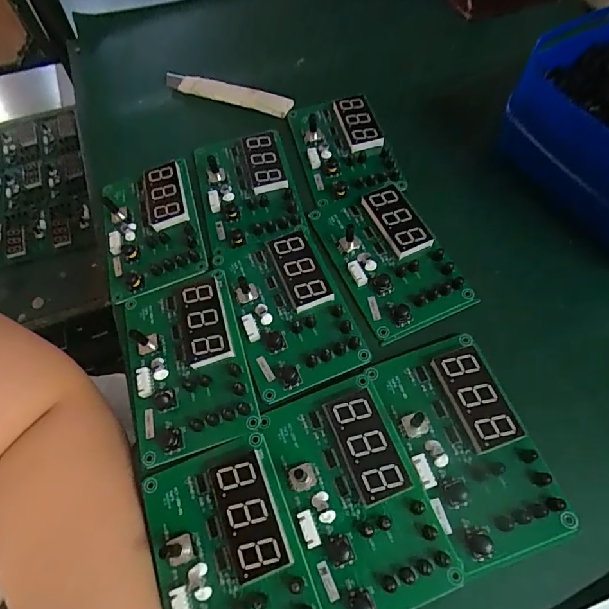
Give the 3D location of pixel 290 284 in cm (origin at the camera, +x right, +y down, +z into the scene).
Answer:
(-1.0, -1.4, 29.9)

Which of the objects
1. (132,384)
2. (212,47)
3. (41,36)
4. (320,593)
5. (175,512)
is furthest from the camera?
(41,36)

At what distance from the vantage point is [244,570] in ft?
0.715

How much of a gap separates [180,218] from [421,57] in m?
0.363

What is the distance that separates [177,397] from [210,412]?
2.5 centimetres

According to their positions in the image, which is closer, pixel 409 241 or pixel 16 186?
pixel 409 241

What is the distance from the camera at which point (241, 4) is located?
491 millimetres

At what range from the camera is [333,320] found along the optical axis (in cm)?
29.3

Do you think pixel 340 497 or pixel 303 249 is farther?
pixel 303 249

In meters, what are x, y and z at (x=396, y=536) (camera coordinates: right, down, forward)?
(0.050, 0.125, 0.231)

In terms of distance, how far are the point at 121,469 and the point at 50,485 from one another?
0.124 feet

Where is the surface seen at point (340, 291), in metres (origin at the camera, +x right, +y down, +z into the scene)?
(0.025, -0.009, 0.301)

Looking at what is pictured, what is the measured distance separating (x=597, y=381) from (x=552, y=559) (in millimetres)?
111

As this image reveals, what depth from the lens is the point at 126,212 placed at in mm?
345

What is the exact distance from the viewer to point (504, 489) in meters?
0.240

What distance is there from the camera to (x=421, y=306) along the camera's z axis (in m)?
0.298

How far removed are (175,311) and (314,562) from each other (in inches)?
7.05

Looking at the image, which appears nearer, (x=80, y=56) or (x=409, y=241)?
(x=409, y=241)

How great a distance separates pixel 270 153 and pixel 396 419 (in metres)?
0.233

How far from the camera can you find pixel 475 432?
24.9 cm

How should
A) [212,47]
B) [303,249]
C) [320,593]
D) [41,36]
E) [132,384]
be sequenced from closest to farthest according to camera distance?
[320,593] → [132,384] → [303,249] → [212,47] → [41,36]

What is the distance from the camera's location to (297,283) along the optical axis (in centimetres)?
29.9

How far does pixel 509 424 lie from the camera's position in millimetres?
247
